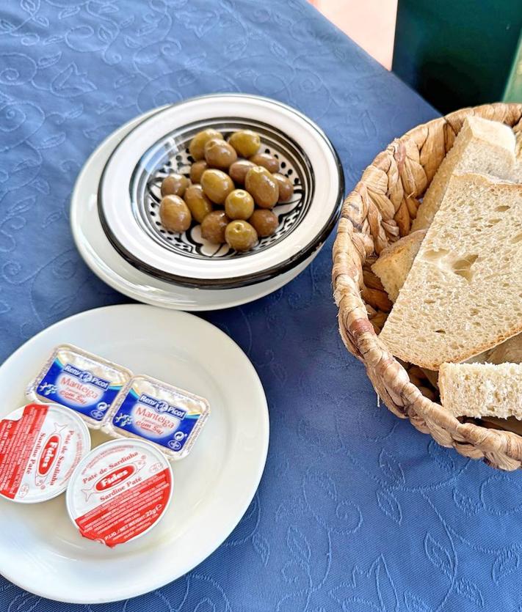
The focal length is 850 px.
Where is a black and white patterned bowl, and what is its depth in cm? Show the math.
Position in the image: (173, 155)
Edge pixels: (98, 208), (341, 175)
Span in pixels = √((341 − 98)² + (208 − 175)²) = 245 px
Physical span ≈ 15.3 cm
Distance from the camera = focal length × physical span ÷ span in pixels = 850 × 15.3 ÷ 245 = 53.1 cm
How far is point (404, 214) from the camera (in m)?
0.52
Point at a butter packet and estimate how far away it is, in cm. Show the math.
Position in the image: (79, 383)
Edge pixels: (37, 375), (120, 391)
Span in pixels = √((120 − 37)² + (391 − 375)²) = 85 px
Physical span ≈ 4.8 cm
Distance from the camera = focal length × physical span ÷ span in pixels = 850 × 4.8 ÷ 85 = 48.0 cm
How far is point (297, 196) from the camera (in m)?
0.54
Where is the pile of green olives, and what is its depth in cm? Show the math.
Position in the image: (227, 190)
Edge pixels: (159, 207), (287, 177)
Span in pixels = √((287 − 159)² + (207 − 177)²) = 131 px
Physical span ≈ 8.3 cm
Distance from the camera = focal length × physical span ÷ span in pixels = 850 × 8.3 ÷ 131 = 53.9 cm
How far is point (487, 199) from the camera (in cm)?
46.0
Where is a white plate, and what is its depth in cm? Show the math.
Position in the image: (128, 272)
Edge pixels: (73, 197), (229, 307)
Span in pixels = √((229 − 73)² + (307 − 197)²) = 191 px
Physical span ≈ 11.7 cm
Distance from the camera = focal length × physical span ÷ span in pixels = 850 × 11.7 ÷ 191 = 52.1 cm
